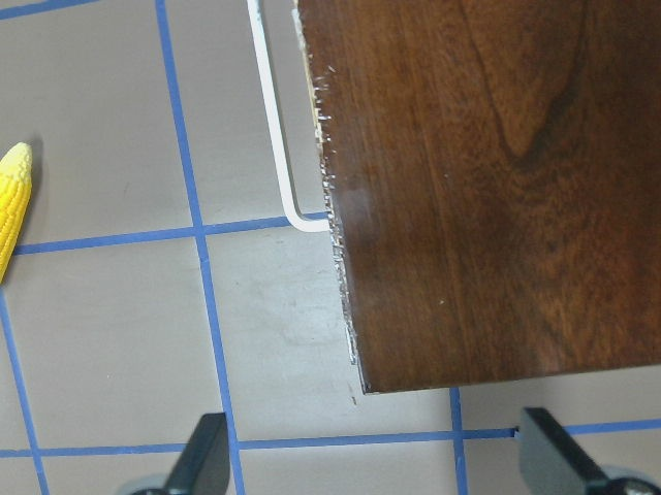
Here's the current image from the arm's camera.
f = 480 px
As for point 350,104 and the thin white handle at 272,124, the farther away is the thin white handle at 272,124.
Looking through the camera, point 431,146 is about 24.5 centimetres away.
Relative to the camera, point 245,200 sits at a depth of 47.8 centimetres.
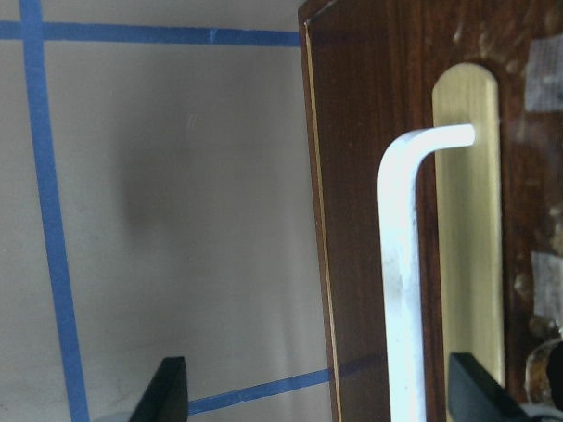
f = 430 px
As for the handle at 401,283 and point 332,147, the farther away is point 332,147.
Looking through the camera, point 179,56 is about 26.4 centimetres away.
Relative to the camera, point 518,33 sits at a depth of 13.0 centimetres.
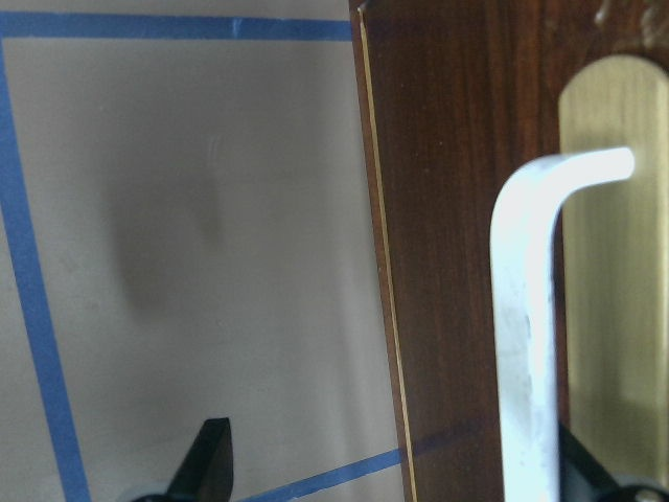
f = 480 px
As for point 571,181 and point 576,314, the farther away is point 576,314.
Looking through the camera, the thin white handle at 526,335 is about 11.4 centimetres away.
Relative to the camera, point 344,480 sits at a depth of 27.8 centimetres.
